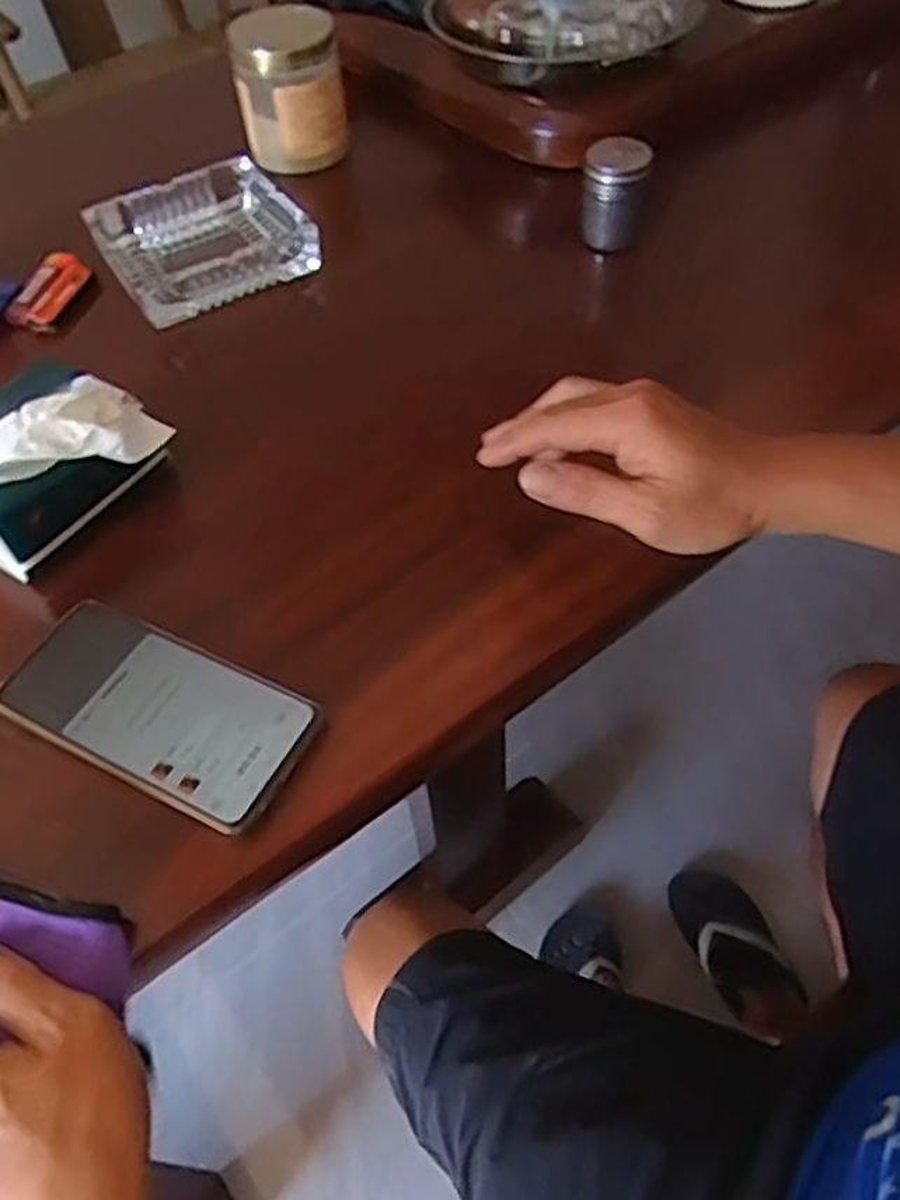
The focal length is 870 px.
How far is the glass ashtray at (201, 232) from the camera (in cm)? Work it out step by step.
Opposite edges: (112, 273), (298, 204)
Real size ≈ 16.3 cm
Size in pixels = √((298 − 112)² + (273 − 204)²) = 198 px
Depth = focal length × real size ÷ size in pixels = 870 × 16.3 ÷ 198 = 71.6 cm
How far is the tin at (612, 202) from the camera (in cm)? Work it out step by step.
Opposite edges: (624, 136), (596, 253)
Real size ≈ 9.4 cm
Size in pixels = √((624 − 596)² + (253 − 136)²) = 120 px
Depth = focal length × real size ÷ size in pixels = 870 × 9.4 ÷ 120 = 68.2 cm
